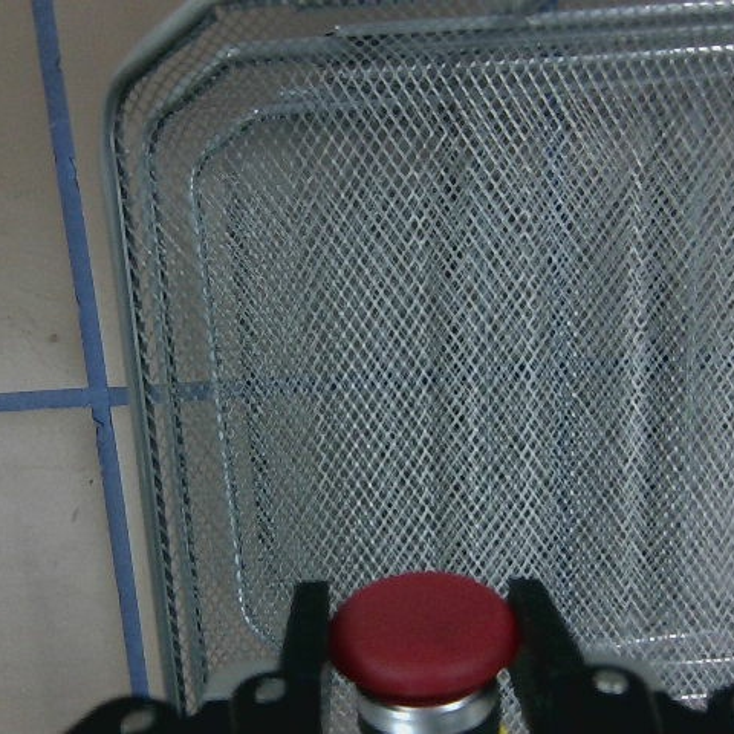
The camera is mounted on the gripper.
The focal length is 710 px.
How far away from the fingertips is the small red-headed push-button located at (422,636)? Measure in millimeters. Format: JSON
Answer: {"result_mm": 28}
